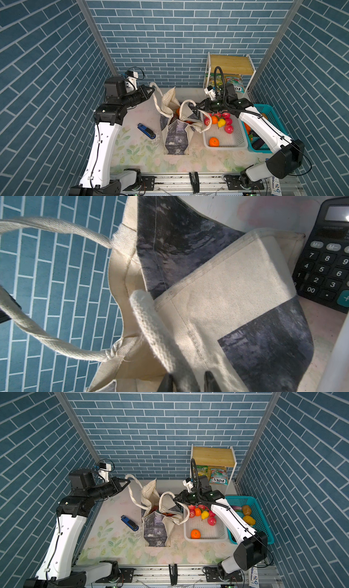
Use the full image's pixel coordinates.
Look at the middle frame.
The planar move that aligns the end effector with the black calculator @ [339, 261] is 0.238 metres to the right and 0.031 metres up.
Moving straight along its axis, the tool tip reaches the level of the black calculator @ [339, 261] after 0.159 metres.
